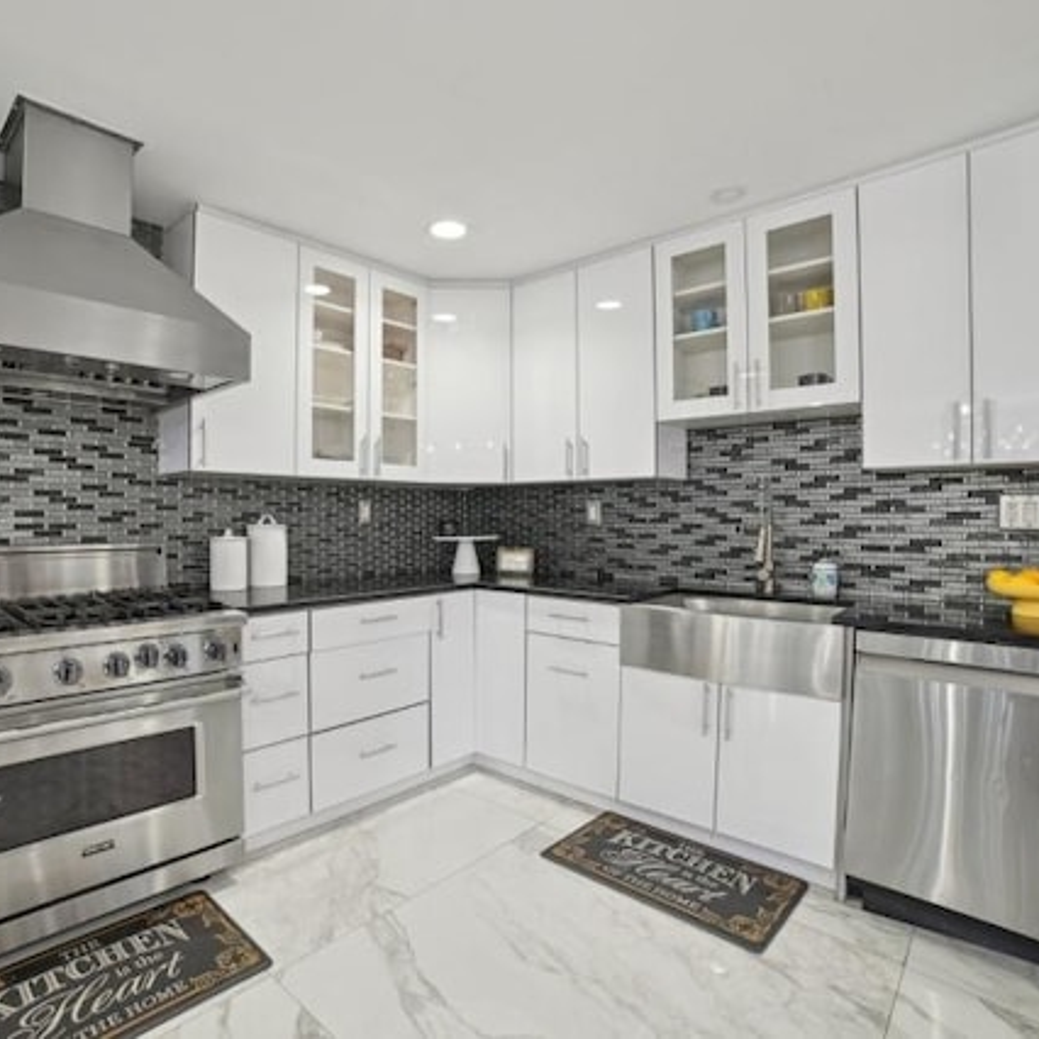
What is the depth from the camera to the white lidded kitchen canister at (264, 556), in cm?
298.8
